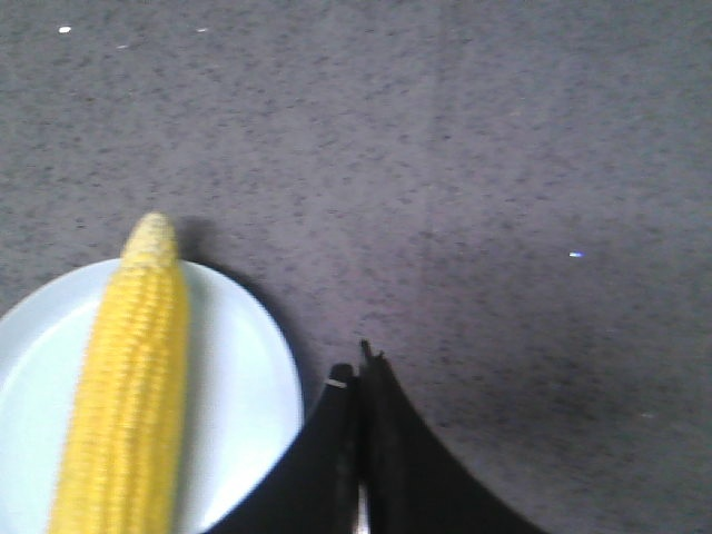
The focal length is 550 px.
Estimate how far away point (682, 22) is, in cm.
32.6
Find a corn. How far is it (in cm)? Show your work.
Location: (122, 445)
Opposite edges: (83, 369), (184, 389)
Size in pixels = sqrt((184 - 83)**2 + (389 - 369)**2) = 103 px
True size ~ 4.5 cm
Distance = focal length * true size / size in pixels = 550 * 4.5 / 103 = 24.0 cm
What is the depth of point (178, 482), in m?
0.272
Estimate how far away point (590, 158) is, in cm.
30.6
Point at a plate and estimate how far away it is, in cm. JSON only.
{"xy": [243, 417], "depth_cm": 27.8}
